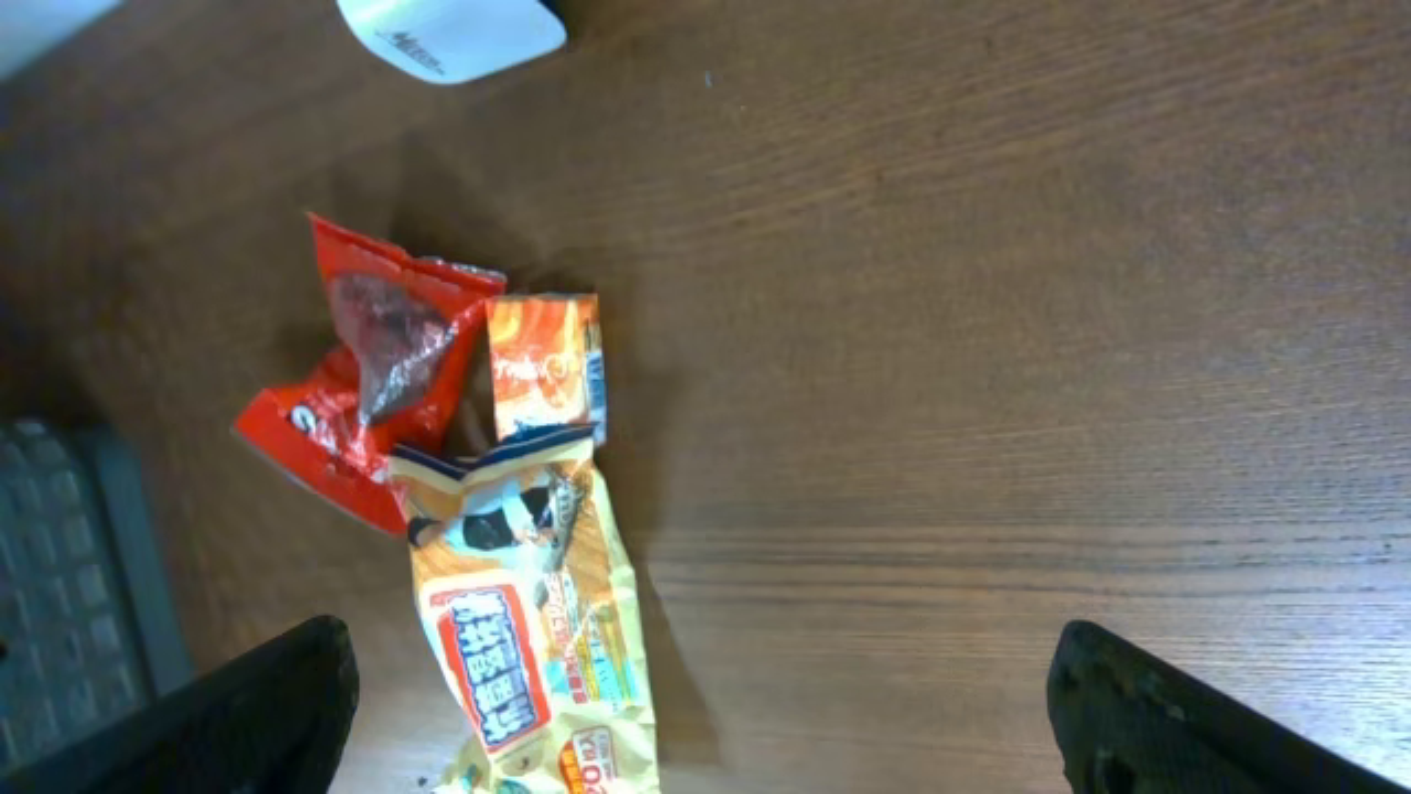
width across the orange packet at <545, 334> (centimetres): 5.3
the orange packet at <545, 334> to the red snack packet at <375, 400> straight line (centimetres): 10.1
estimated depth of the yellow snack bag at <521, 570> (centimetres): 33.8
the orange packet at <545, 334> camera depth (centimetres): 33.4
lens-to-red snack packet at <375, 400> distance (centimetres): 36.1
